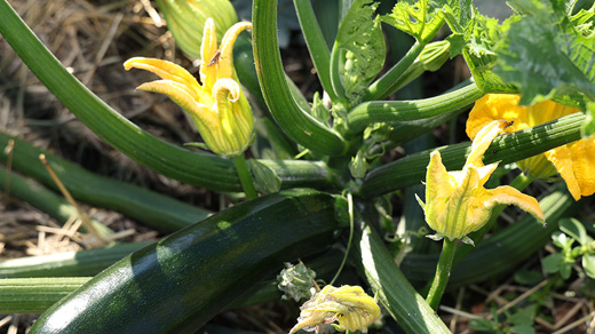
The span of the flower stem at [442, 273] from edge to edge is 0.4in.
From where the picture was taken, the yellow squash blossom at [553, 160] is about 30.0in away.
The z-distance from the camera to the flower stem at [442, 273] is 30.8in.
